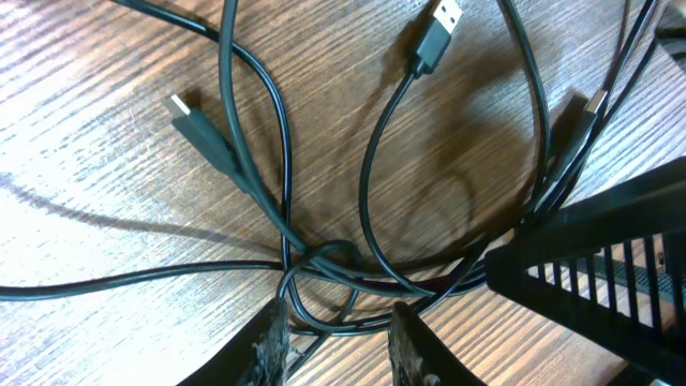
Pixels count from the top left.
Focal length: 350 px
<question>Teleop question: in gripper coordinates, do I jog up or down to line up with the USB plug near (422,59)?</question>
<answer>up</answer>
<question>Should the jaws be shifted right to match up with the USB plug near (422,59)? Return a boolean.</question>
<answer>true</answer>
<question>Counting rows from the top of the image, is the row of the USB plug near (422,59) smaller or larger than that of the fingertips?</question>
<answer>smaller</answer>
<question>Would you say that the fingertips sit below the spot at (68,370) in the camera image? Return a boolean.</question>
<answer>false</answer>
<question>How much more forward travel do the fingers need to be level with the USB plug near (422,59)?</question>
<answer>7.0 centimeters</answer>
